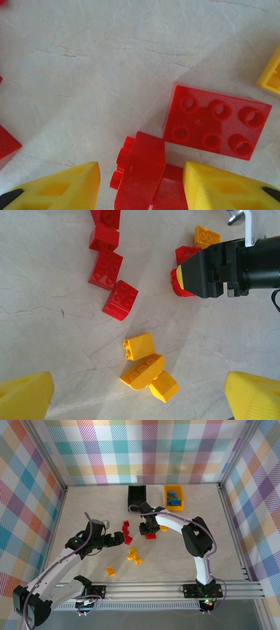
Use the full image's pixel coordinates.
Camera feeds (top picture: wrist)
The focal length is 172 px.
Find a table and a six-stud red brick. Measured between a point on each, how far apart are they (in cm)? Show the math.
Table: pixel (109, 65), depth ≈ 10.8 cm
Six-stud red brick: pixel (216, 127), depth ≈ 8.8 cm
Offset in the image plane ≈ 6.8 cm
Depth offset = 10.8 - 8.8 = 2.0 cm
Distance = √(offset in the image plane² + depth offset²) = √(6.8² + 2.0²) = 7.1 cm
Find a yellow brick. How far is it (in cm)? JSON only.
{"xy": [272, 74], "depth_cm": 7.7}
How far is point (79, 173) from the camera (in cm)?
7.6
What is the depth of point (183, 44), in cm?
9.9
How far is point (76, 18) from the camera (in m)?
0.103
